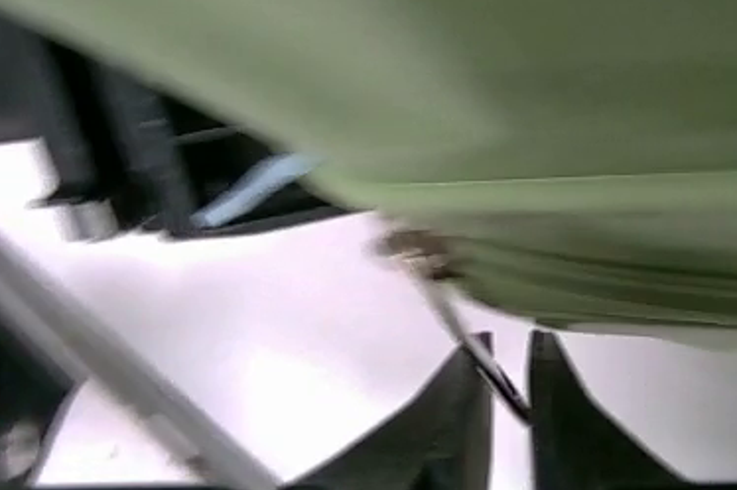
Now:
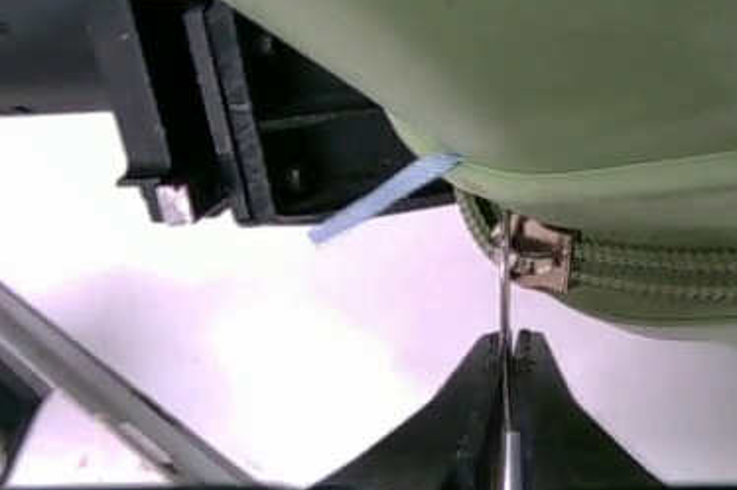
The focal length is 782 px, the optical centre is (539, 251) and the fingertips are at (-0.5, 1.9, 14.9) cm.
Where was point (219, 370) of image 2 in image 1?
[239, 365]
